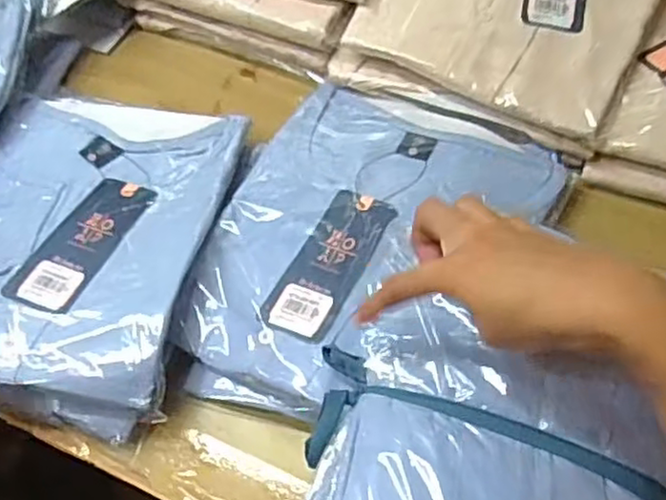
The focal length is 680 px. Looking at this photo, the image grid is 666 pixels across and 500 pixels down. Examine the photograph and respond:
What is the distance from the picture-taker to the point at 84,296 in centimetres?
45.7

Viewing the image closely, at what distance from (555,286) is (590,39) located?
308mm

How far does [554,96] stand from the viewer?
509mm

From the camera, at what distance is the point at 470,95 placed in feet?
1.72

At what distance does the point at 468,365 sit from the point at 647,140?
9.67 inches

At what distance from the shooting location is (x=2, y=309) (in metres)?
0.45

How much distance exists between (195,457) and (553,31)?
0.41m

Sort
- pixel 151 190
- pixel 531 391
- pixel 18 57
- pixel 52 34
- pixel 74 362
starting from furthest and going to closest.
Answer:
pixel 52 34, pixel 18 57, pixel 151 190, pixel 74 362, pixel 531 391

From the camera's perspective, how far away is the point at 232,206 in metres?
0.51

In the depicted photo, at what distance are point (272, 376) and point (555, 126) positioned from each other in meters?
0.28

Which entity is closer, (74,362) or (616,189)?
(74,362)

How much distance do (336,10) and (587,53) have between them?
0.643ft

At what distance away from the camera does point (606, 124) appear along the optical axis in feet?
1.68

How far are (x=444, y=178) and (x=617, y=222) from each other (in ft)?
0.45

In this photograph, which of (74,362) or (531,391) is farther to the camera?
(74,362)

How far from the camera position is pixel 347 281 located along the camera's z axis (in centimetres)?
45.1

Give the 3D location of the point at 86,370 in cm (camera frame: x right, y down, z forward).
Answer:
(-15.6, 7.9, 43.4)

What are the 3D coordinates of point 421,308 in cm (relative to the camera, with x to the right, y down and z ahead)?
(5.1, 3.5, 38.9)

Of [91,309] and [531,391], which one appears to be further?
[91,309]

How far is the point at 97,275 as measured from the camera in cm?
46.6

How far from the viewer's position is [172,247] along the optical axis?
0.48 m

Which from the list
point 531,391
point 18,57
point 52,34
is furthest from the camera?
point 52,34

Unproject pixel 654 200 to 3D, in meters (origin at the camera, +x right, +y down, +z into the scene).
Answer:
(0.242, -0.035, 0.511)
